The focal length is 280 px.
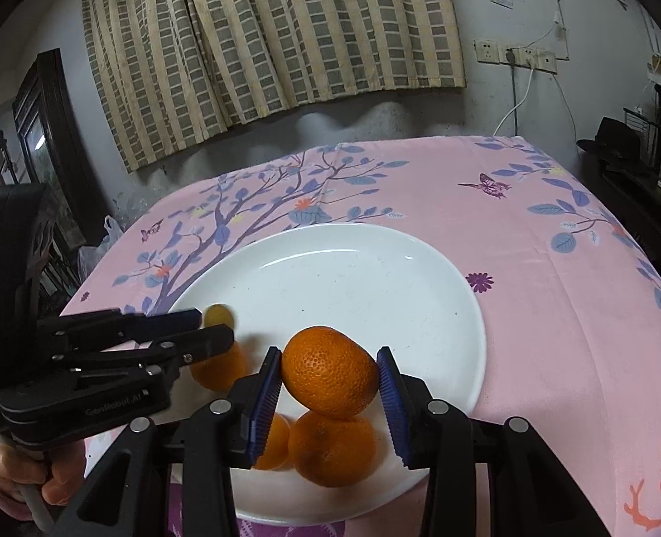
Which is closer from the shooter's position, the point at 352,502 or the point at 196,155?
the point at 352,502

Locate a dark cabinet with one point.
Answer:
(51, 156)

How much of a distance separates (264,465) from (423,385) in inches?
4.02

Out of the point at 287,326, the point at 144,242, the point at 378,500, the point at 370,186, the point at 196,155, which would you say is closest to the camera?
the point at 378,500

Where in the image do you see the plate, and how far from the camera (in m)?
(373,283), 0.238 m

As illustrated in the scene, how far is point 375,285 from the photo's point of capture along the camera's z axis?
0.235m

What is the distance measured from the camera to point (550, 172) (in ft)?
1.011

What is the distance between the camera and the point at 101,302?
34.1 cm

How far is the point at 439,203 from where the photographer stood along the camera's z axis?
1.058 ft

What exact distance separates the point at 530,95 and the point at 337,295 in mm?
1061

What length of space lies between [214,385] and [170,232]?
38.4cm

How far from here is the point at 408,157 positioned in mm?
451

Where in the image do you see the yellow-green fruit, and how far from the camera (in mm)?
[220,316], 178 mm

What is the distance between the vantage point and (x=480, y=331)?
14.7 cm

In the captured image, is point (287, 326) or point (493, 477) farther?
point (287, 326)

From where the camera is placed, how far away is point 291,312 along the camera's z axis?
23.6 centimetres

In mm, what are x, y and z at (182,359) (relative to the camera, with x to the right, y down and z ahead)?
(-82, 49, 133)

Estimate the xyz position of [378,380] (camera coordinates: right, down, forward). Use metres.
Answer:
(0.020, 0.045, 0.106)

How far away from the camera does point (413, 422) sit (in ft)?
0.224

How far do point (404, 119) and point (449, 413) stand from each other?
3.280 ft
